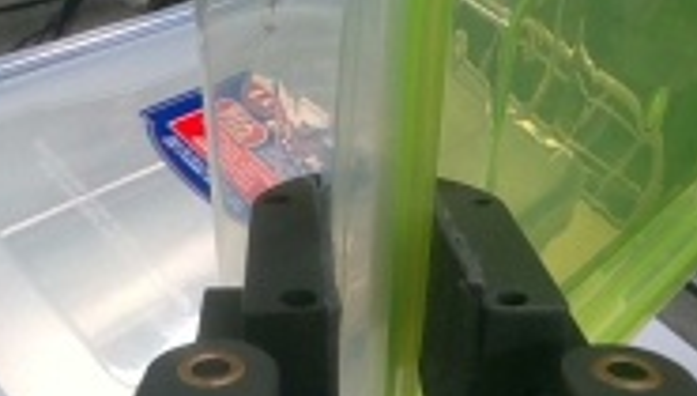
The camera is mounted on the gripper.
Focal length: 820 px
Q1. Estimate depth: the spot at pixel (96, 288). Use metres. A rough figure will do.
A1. about 0.18 m

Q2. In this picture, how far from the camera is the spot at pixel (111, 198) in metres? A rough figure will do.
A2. about 0.20 m

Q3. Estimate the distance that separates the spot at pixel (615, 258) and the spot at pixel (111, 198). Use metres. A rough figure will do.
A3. about 0.13 m

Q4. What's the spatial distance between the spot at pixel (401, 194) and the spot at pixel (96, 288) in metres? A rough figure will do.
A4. about 0.10 m

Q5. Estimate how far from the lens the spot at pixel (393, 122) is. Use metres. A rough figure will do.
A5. about 0.10 m

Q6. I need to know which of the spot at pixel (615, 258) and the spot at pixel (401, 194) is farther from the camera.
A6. the spot at pixel (615, 258)

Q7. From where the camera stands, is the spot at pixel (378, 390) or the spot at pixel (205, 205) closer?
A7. the spot at pixel (378, 390)

